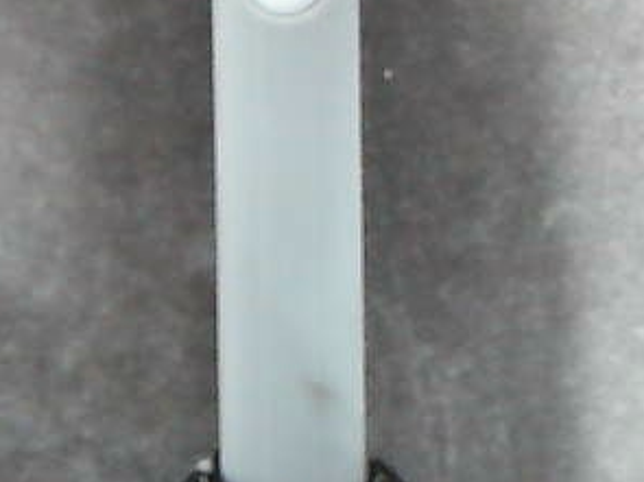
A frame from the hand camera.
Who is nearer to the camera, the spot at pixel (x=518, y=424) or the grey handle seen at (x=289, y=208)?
grey handle seen at (x=289, y=208)
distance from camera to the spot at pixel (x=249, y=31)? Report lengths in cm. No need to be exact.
12
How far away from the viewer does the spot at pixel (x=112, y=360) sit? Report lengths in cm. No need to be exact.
13
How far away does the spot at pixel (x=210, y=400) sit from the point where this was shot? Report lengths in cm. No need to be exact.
14
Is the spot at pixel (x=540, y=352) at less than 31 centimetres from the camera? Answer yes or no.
yes
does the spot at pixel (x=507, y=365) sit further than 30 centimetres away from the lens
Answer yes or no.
no
